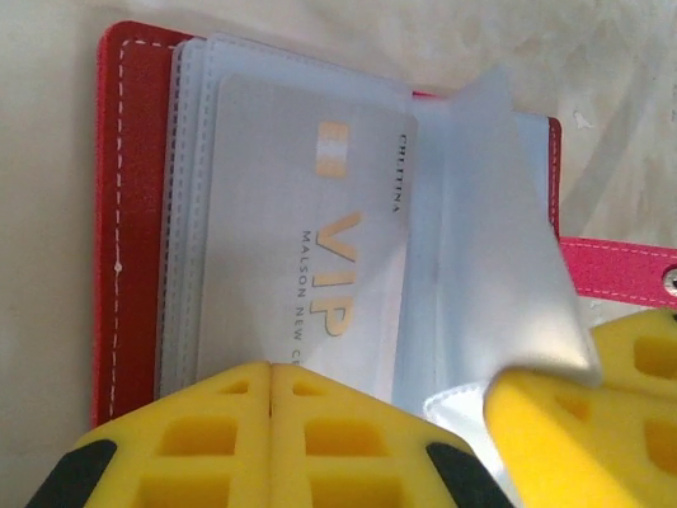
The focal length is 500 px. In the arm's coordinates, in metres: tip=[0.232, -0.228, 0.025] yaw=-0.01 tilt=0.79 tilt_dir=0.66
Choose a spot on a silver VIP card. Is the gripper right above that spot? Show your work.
Silver VIP card: at (313, 241)
Spot straight below the gripper: (232, 372)
Offset right in the image ≈ 0.009 m
Offset up in the image ≈ 0.028 m
Image right, in the arm's axes = (cos(yaw), sin(yaw)) = (cos(-0.01), sin(-0.01)) = (1.000, -0.010)
Image up, in the arm's axes = (-sin(yaw), cos(yaw)) = (0.010, 1.000)
Move = offset right · image right + offset up · image up = 0.009 · (1.000, -0.010) + 0.028 · (0.010, 1.000) = (0.009, 0.028) m
New position = tip + move = (0.232, -0.228) + (0.009, 0.028) = (0.241, -0.200) m
Length of the move = √(0.009² + 0.028²) = 0.029 m
Lined up (within 0.02 m)? 0.029 ≥ 0.02, so no
